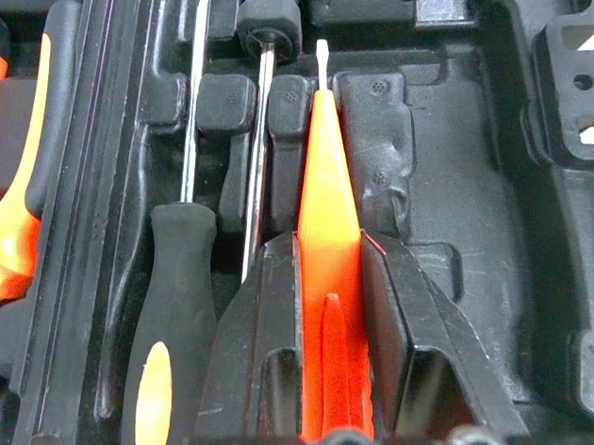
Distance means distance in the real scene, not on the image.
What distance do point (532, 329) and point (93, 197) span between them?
0.124 m

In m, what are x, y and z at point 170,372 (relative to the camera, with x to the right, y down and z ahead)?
(-0.030, 0.036, 0.088)

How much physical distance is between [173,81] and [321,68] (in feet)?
0.148

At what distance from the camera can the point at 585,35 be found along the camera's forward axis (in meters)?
0.098

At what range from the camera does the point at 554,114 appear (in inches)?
3.78

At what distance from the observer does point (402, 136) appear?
0.334 feet

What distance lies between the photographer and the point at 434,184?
11.4 centimetres

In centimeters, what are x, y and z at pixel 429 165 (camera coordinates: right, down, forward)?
(4.1, -1.8, 11.5)

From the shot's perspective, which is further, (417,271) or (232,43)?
(232,43)

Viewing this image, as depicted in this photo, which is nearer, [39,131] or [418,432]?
[418,432]

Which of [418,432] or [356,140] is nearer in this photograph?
[418,432]

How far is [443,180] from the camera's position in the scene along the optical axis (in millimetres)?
114

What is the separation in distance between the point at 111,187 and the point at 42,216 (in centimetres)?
2.0

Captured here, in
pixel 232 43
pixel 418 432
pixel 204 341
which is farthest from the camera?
pixel 232 43

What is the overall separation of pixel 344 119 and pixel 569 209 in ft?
0.208

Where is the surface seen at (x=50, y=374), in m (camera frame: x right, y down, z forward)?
(-0.060, 0.037, 0.089)

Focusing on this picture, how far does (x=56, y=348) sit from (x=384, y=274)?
81 millimetres

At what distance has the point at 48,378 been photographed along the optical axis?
0.089 m

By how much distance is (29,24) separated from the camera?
129mm

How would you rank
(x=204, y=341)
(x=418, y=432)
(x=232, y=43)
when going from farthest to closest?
(x=232, y=43)
(x=204, y=341)
(x=418, y=432)

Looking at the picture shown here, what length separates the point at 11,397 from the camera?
93mm

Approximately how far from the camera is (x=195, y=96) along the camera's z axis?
0.365 ft

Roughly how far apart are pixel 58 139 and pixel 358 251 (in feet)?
0.295
